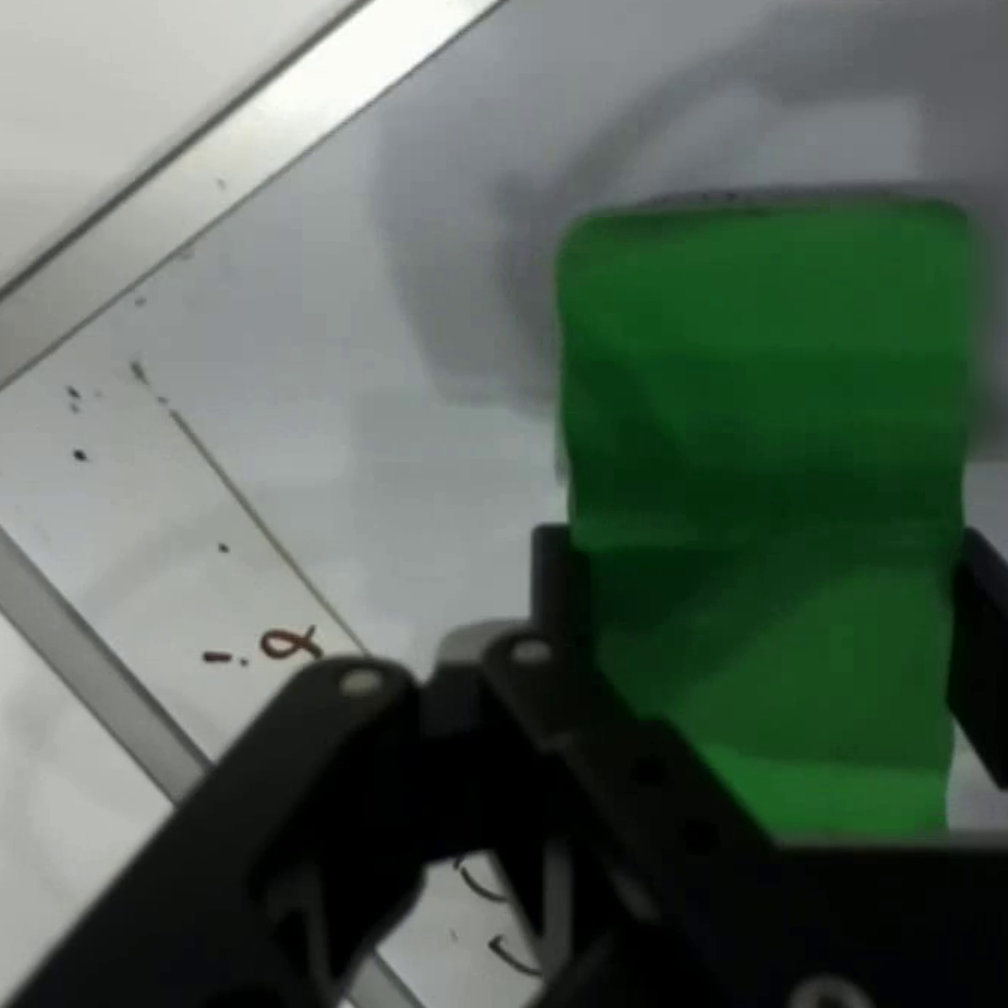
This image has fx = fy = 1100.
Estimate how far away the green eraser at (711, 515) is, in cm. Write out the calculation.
Physical span ≈ 5.2 cm
Endpoints: (568, 515), (963, 515)
Span in the image = 963 - 568 = 395 px
Distance = focal length · physical span / span in the image = 1100 · 5.2 / 395 = 14.5 cm
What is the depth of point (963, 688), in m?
0.148
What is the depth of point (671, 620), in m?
0.149
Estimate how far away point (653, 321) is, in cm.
13.9
